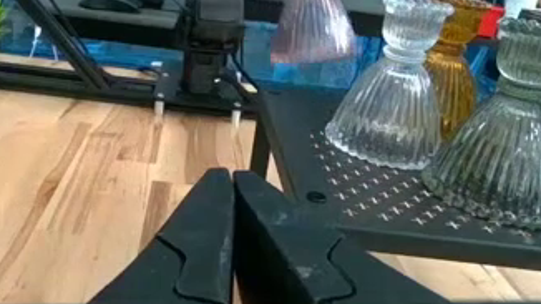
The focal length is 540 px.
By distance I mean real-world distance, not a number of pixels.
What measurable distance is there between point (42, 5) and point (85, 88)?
13.3cm

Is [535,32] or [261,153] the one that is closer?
[535,32]

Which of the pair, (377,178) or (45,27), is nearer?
(377,178)

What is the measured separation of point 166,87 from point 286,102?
39.6 cm

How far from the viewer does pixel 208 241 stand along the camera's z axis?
74 mm

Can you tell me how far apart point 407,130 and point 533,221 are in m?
0.077

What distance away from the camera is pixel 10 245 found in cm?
39.8

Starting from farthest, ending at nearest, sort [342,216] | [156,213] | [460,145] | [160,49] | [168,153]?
[160,49] > [168,153] > [156,213] > [460,145] > [342,216]

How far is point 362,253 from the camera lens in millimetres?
74

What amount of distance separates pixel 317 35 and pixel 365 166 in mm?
134

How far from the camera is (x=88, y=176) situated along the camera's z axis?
0.522 metres

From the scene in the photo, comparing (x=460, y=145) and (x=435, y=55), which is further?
(x=435, y=55)

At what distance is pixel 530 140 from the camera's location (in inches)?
10.94

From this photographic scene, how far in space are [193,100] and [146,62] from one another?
0.855 ft

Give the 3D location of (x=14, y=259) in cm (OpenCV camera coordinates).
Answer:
(-19.0, 8.1, 38.5)

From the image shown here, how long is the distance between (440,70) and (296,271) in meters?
0.317

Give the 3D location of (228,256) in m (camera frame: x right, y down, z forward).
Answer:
(-0.006, 0.013, 0.071)

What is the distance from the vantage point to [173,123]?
69.9 cm

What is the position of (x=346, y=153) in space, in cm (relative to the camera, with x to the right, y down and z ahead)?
(4.2, 0.0, 32.4)

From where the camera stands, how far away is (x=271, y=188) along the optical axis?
0.095 m

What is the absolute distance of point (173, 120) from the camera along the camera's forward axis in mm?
712

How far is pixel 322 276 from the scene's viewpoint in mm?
67

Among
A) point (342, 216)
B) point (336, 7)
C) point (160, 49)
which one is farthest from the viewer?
point (160, 49)
